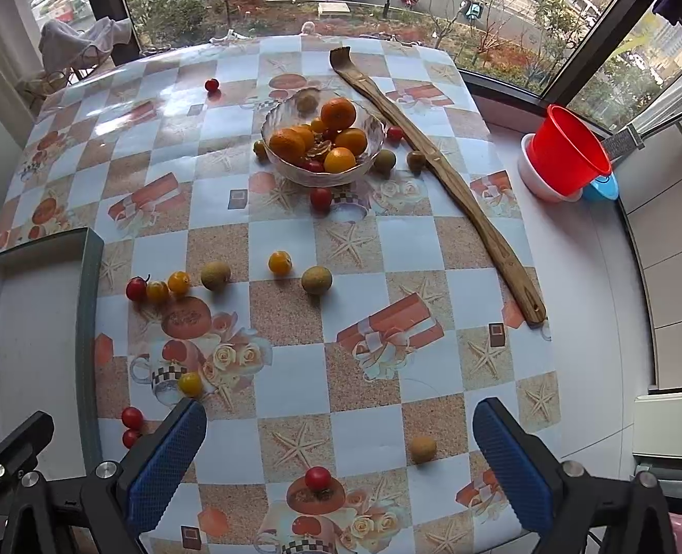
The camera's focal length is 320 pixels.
Operator: Estimate the camera's range to the surface at <332, 144>. Tell me briefly.
Robot: 33 cm.
Operator: Need depth of the surface at <340, 535> from the camera. Answer in a sentence.
Robot: It's roughly 22 cm from the lens.
Operator: What's the camera depth reading for the surface at <475, 537>? Tell me briefly.
Robot: 22 cm or so.
Operator: The surface at <475, 537> from the surface at <597, 275>, distance? Tell me briefly.
Robot: Around 125 cm, point to point.
Operator: From this vantage point, how far off is the surface at <597, 275>? Tell me briefly.
Robot: Roughly 101 cm.
Operator: Quick one: depth of the surface at <470, 223>? Answer in a sentence.
Robot: The camera is 35 cm from the surface at <470, 223>.
Operator: Please tell me the depth of the surface at <517, 251> as seen from the camera. Tell me briefly.
Robot: About 34 cm.
Operator: I need the actual distance from the surface at <211, 81> to the surface at <470, 223>, not the on-screen one. Tell me briefly.
Robot: Just about 40 cm.
